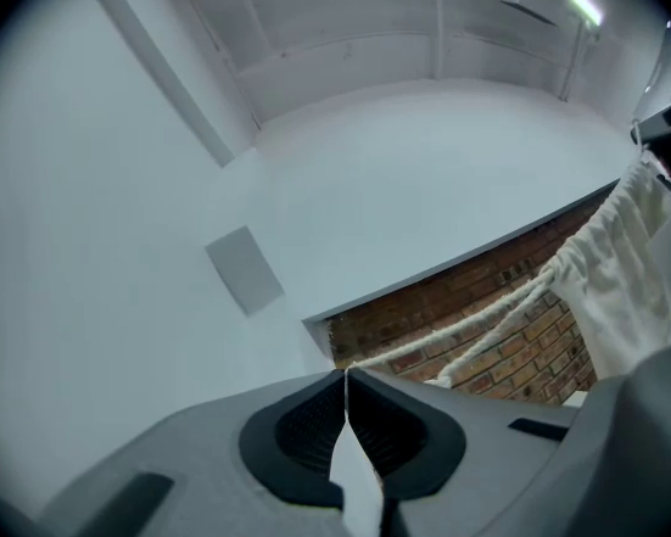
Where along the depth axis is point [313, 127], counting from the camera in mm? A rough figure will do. 1044 mm
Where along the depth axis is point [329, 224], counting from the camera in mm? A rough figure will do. 656 mm
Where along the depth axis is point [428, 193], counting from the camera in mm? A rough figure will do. 621 mm
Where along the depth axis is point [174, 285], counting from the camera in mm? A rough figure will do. 337 mm
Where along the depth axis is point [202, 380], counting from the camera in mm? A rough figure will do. 294 mm
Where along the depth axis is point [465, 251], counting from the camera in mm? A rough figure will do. 504 mm
